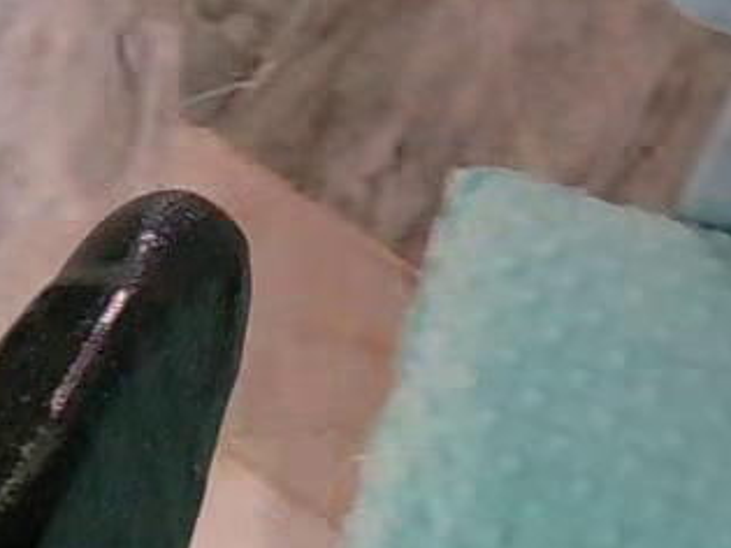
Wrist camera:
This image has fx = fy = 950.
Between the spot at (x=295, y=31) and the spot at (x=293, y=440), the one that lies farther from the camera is the spot at (x=295, y=31).
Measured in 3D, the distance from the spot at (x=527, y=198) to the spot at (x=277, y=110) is 47 centimetres.
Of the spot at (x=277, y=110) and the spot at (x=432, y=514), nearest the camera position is the spot at (x=432, y=514).
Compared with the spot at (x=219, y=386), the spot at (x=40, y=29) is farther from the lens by 79 centimetres.
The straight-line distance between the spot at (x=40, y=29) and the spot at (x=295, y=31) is 23 centimetres.
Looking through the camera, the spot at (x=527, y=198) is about 41 centimetres away.
